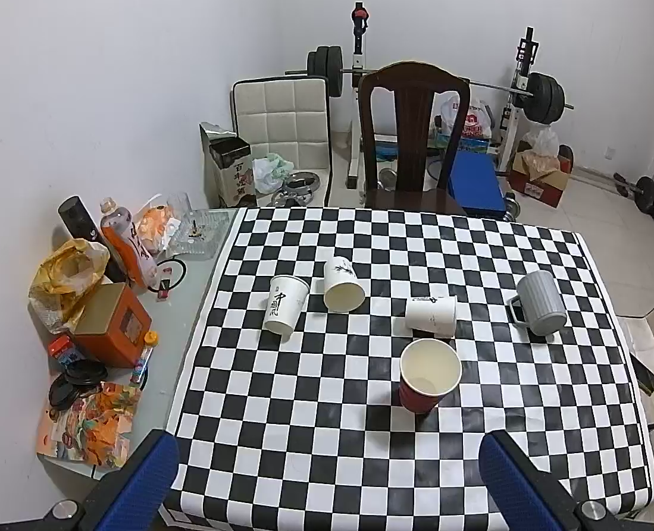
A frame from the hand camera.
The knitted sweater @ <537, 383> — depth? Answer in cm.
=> I'd need a view that shows the knitted sweater, and this one doesn't.
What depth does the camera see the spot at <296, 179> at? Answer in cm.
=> 149.8 cm, roughly.
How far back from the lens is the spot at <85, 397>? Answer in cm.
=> Depth: 51.6 cm.
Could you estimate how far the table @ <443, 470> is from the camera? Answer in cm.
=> Around 46.5 cm.
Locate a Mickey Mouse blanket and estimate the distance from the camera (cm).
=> I can't find the Mickey Mouse blanket in this picture.
